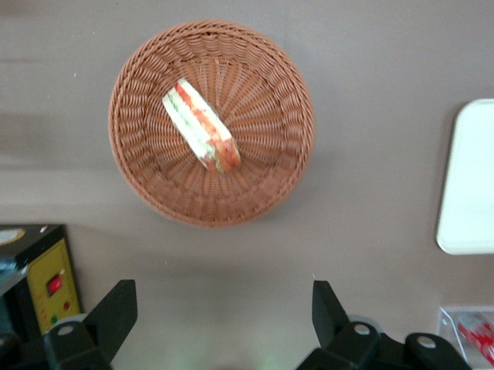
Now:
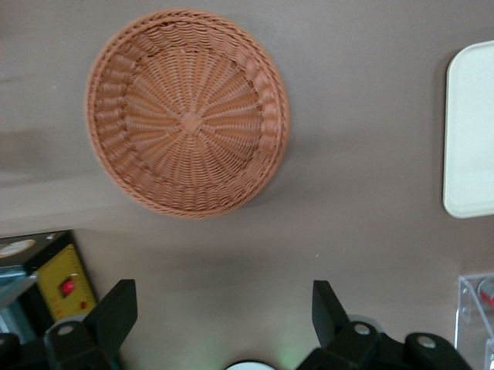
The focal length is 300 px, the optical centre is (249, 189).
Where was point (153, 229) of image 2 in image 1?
[154, 233]
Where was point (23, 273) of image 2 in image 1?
[14, 266]
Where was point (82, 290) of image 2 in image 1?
[68, 289]
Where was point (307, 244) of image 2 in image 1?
[306, 264]
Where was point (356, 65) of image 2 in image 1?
[378, 100]
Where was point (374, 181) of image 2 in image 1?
[378, 210]
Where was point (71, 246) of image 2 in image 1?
[62, 241]
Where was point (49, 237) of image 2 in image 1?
[42, 230]
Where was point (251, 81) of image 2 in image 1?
[279, 100]
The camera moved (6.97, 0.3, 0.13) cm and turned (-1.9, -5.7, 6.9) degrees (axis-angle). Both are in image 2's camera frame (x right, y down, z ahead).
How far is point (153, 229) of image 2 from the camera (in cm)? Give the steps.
In image 1: (154, 233)
Lens distortion: small
Corrected for the turn = (154, 233) rotated by (1.9, 5.7, -6.9) degrees = (191, 231)
Parallax in x = 191 - 153 = 38 px
Pixels from centre = 191 - 249 = -58 px
Depth = (focal length * move right - pixels from centre * move ahead) / parallax = (300 * 6.97 - (-58) * 0.13) / 38 = (2091 - (-7.54)) / 38 = 2098.54 / 38 = 55.2 cm
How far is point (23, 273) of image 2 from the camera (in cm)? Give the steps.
In image 1: (14, 266)
Lens distortion: small
Corrected for the turn = (14, 266) rotated by (1.9, 5.7, -6.9) degrees = (70, 275)
Parallax in x = 70 - 23 = 47 px
Pixels from centre = 70 - 249 = -179 px
Depth = (focal length * move right - pixels from centre * move ahead) / parallax = (300 * 6.97 - (-179) * 0.13) / 47 = (2091 - (-23.27)) / 47 = 2114.27 / 47 = 45.0 cm
